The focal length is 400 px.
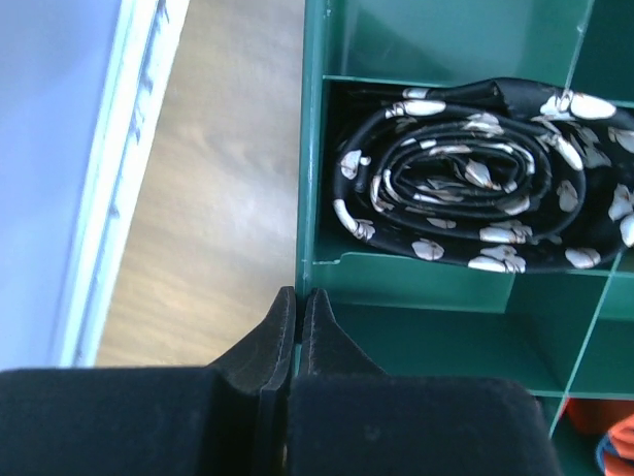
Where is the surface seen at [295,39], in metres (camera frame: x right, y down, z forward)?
(-0.010, -0.094, 0.192)

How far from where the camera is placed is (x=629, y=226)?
13.3 cm

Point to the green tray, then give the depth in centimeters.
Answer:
[309,263], 13.0 centimeters

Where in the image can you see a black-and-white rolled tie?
[485, 188]

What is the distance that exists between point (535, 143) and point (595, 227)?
0.126 feet

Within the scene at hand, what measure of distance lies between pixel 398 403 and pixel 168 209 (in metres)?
0.219

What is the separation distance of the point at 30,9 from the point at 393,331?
0.212m

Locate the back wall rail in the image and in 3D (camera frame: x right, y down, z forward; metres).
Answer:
(124, 168), at (-0.107, -0.038, 0.225)

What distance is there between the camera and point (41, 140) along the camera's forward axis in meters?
0.204

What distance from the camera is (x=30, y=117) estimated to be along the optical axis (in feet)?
0.628

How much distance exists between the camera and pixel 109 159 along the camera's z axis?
22.4cm

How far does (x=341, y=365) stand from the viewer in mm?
78

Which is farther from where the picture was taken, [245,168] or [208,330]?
[208,330]

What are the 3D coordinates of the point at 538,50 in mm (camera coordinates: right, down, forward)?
(97, -82, 176)

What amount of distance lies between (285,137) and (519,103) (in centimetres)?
11.7

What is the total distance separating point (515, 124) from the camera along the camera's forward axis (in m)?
0.132

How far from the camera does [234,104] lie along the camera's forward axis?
206mm

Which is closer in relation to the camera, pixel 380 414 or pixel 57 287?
pixel 380 414

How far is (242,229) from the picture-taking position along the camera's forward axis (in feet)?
0.758

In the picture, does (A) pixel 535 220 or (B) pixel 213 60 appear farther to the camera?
(B) pixel 213 60
